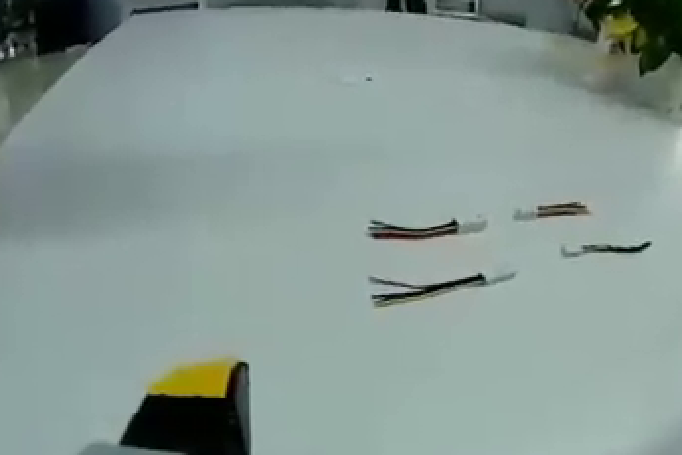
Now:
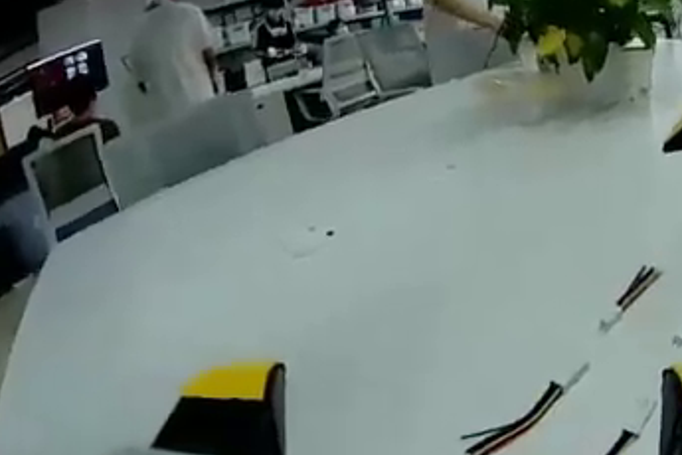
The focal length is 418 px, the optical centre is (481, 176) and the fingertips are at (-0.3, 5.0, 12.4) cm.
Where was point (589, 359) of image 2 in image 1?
[488, 221]
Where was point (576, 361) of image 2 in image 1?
[478, 214]
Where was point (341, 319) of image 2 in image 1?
[341, 133]
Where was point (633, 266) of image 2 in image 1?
[571, 198]
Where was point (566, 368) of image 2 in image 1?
[468, 215]
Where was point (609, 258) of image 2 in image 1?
[559, 184]
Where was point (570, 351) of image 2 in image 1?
[482, 214]
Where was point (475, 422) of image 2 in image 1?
[385, 218]
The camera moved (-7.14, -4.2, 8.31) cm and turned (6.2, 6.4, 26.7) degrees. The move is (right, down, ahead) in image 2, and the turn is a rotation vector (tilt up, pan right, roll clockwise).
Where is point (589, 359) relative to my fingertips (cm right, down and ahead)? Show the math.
In image 1: (488, 221)
Lens distortion: too large to triangulate
Estimated depth ≈ 24.3 cm
Right of the camera ≈ 6.9 cm
Down from the camera ≈ 11.7 cm
Offset = (right, down, depth) - fingertips = (6.9, 11.7, 24.3) - (-0.3, 5.0, 12.4) = (7.2, 6.7, 11.9) cm
Is that point where the fingertips would close? no
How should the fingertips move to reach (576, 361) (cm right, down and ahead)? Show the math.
In image 1: (478, 214)
Lens distortion: too large to triangulate
Estimated depth ≈ 24.4 cm
Right of the camera ≈ 6.0 cm
Down from the camera ≈ 11.8 cm
Offset = (right, down, depth) - fingertips = (6.0, 11.8, 24.4) - (-0.3, 5.0, 12.4) = (6.3, 6.8, 12.0) cm
Is that point where the fingertips would close? no
